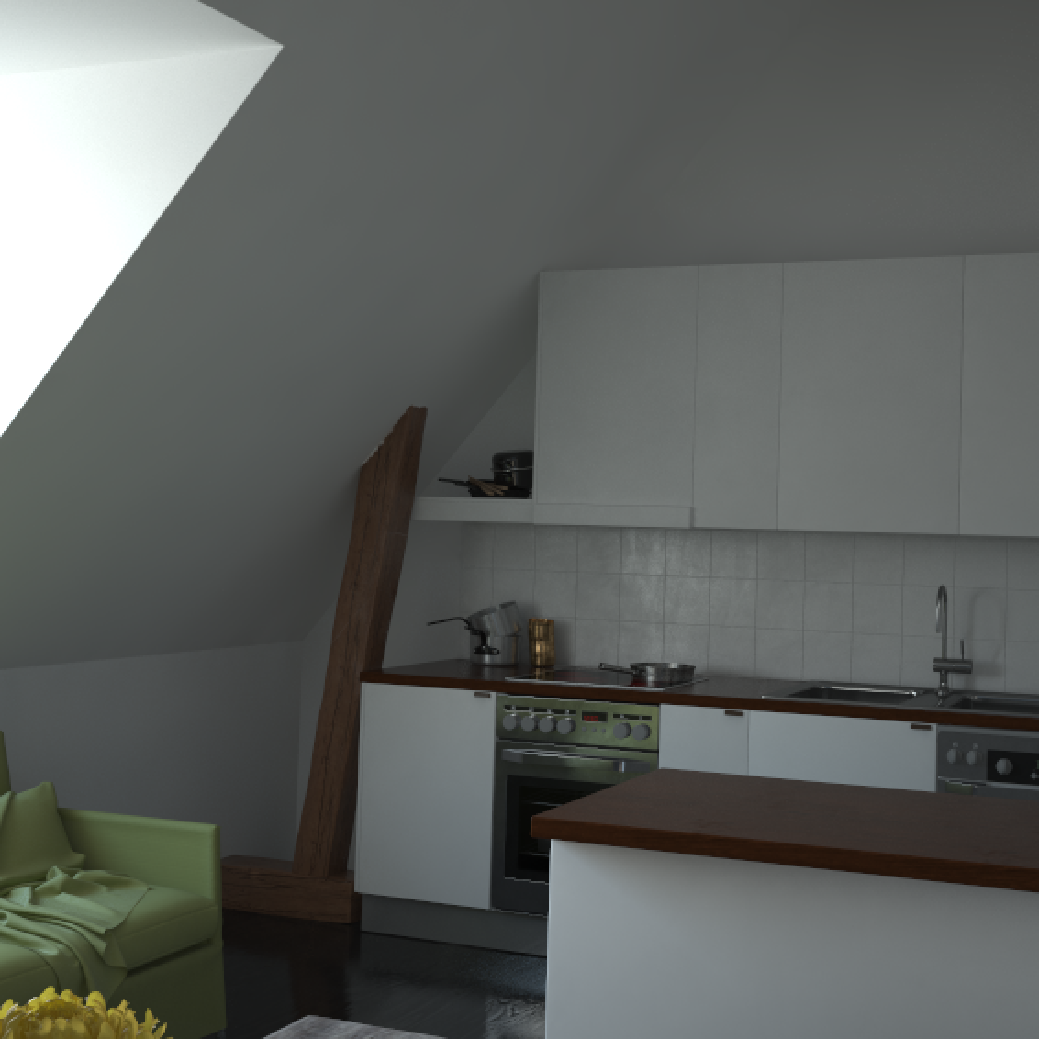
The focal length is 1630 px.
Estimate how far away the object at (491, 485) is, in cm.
618.7
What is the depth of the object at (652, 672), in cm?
574.3
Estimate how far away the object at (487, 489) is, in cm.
612.3
